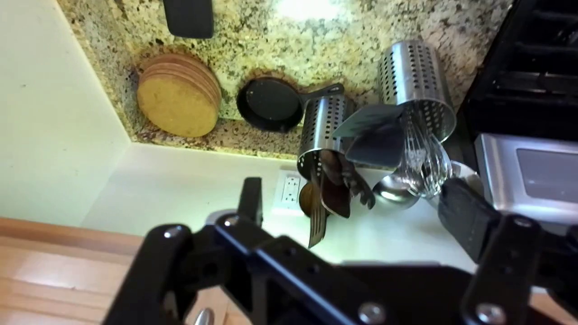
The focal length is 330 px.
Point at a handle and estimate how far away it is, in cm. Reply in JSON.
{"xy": [336, 89], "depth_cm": 72.1}
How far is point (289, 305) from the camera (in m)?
0.09
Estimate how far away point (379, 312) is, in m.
0.07
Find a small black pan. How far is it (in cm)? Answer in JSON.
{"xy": [269, 100], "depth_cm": 78.4}
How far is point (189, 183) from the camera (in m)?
0.76
